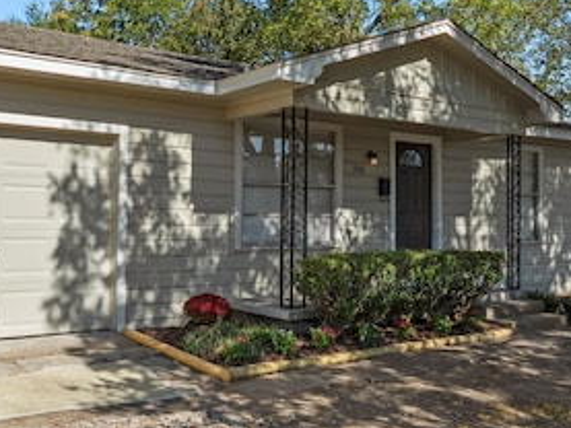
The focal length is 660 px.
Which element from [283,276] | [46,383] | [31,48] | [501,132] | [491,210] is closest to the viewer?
[46,383]

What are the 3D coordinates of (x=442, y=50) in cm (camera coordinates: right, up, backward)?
(205, 216, -883)

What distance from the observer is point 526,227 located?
465 inches

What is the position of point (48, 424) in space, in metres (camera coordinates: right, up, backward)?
(-1.67, -1.48, -4.59)

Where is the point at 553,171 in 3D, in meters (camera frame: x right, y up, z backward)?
(4.89, 0.78, -12.38)

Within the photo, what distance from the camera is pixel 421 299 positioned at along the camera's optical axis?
315 inches

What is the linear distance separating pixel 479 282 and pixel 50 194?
543cm

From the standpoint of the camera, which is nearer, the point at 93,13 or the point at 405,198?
the point at 405,198

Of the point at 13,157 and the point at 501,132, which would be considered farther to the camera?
the point at 501,132

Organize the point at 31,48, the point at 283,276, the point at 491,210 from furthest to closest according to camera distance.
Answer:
the point at 491,210 > the point at 283,276 > the point at 31,48

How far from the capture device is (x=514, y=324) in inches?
365

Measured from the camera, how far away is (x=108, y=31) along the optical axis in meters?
24.5

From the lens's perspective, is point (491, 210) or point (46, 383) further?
point (491, 210)

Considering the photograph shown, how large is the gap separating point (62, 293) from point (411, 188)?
545cm

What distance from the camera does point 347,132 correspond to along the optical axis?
9.33 m

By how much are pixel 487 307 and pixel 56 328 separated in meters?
5.74

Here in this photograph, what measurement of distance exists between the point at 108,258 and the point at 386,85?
397 centimetres

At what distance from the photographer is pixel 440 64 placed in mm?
8851

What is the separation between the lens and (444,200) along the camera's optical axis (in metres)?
10.5

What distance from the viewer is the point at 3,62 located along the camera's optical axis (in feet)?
20.9

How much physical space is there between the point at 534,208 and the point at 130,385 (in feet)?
28.5

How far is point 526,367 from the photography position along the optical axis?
7.01 m

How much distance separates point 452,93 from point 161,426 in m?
6.18
